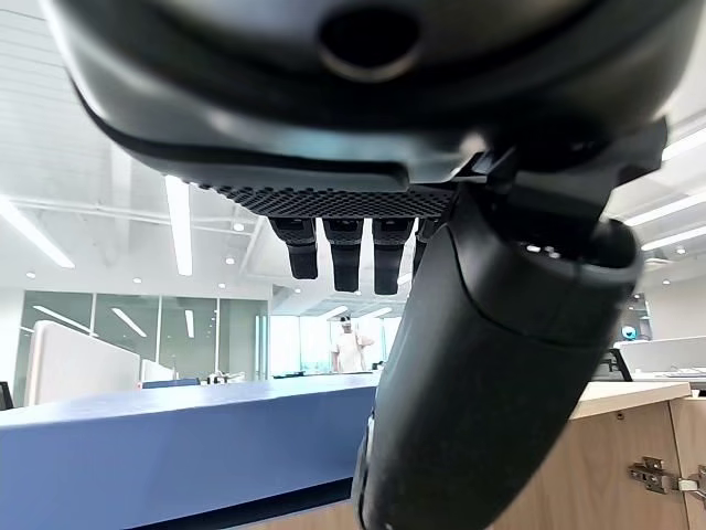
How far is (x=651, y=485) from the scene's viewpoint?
47.5 cm

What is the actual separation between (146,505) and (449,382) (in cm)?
12.5

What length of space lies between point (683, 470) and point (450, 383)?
24.01 inches

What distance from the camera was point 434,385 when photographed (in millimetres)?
69

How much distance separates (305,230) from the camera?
0.139m

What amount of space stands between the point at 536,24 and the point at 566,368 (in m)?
0.053

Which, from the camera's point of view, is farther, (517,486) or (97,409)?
(97,409)

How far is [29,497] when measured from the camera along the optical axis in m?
0.106

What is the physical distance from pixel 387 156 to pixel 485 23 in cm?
2.4

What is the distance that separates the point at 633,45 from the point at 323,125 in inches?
1.76

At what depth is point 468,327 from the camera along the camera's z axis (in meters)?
0.062

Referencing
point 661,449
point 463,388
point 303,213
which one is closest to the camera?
point 463,388

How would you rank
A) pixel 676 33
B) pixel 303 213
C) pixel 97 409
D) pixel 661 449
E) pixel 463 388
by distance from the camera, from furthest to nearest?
pixel 661 449 > pixel 97 409 > pixel 303 213 > pixel 463 388 > pixel 676 33

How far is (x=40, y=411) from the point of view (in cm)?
13.8

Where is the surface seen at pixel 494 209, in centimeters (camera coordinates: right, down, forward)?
(2.3, -1.2, 6.0)

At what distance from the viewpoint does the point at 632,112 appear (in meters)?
0.052

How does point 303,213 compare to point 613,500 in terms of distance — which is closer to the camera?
point 303,213

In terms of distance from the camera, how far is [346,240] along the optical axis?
14.5 centimetres

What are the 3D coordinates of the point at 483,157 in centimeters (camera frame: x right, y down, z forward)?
(2.1, -2.2, 6.1)

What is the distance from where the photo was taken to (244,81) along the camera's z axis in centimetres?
4.9

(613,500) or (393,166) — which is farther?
(613,500)

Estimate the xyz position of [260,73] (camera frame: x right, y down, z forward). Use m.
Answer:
(-0.016, -0.030, 0.048)
